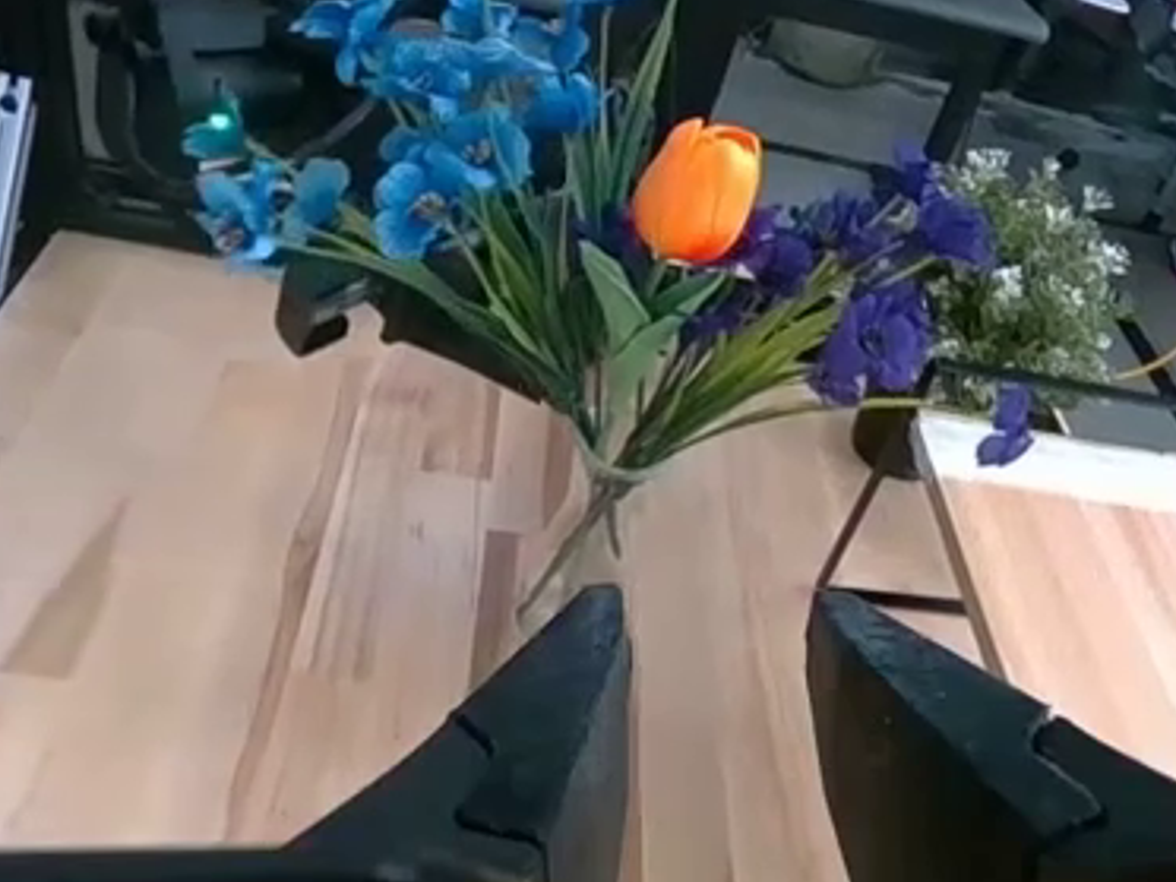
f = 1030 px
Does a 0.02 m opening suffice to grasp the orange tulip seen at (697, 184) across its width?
no
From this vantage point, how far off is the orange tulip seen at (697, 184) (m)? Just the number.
0.307
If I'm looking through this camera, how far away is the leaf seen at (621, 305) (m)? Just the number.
0.352
